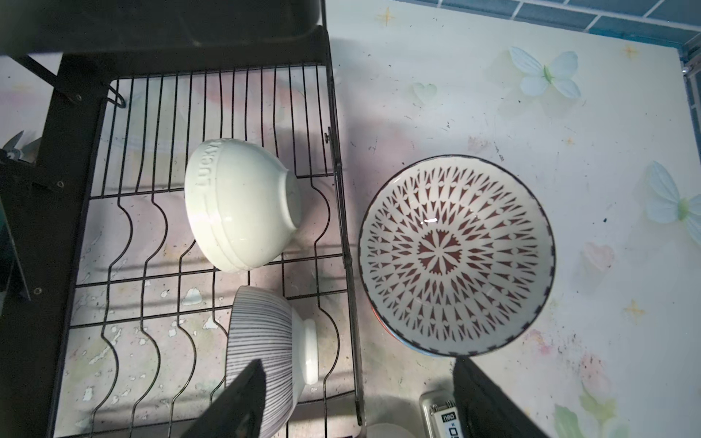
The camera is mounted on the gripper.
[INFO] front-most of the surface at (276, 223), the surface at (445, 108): surface at (276, 223)
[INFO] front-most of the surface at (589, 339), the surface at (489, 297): surface at (489, 297)
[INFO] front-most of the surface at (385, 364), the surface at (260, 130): surface at (385, 364)
